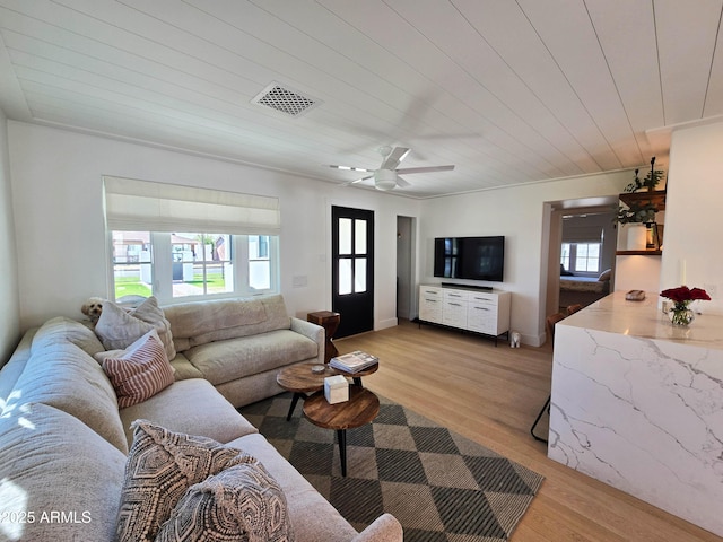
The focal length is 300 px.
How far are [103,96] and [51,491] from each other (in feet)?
7.53

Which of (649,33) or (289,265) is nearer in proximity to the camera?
(649,33)

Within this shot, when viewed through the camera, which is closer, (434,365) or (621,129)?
(621,129)

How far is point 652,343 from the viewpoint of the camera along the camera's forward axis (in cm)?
171

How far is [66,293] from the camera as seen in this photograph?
100 inches

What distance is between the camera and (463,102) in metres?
2.01

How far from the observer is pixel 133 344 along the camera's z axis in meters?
2.05

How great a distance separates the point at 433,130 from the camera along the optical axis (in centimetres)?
246

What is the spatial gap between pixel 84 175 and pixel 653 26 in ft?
12.8

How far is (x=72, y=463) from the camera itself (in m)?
0.80

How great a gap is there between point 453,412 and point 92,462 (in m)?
2.48

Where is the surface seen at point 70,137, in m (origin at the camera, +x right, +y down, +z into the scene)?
(-2.45, -1.13, 2.52)

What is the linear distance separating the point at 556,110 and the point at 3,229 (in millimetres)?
3913

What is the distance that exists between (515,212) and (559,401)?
320cm

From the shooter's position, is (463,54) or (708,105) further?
(708,105)

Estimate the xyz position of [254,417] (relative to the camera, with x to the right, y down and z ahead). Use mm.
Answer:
(-904, 1239, 2531)

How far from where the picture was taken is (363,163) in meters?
3.45

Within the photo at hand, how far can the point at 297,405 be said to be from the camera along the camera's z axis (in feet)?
8.84

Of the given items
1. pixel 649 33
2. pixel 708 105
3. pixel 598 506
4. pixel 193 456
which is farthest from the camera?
pixel 708 105

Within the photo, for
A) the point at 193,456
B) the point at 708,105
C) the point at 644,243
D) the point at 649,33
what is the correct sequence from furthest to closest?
the point at 644,243 → the point at 708,105 → the point at 649,33 → the point at 193,456

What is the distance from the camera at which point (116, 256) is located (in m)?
2.83

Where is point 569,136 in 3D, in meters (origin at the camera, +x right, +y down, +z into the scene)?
(1.80, -1.17, 2.58)

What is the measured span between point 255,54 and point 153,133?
5.49 feet
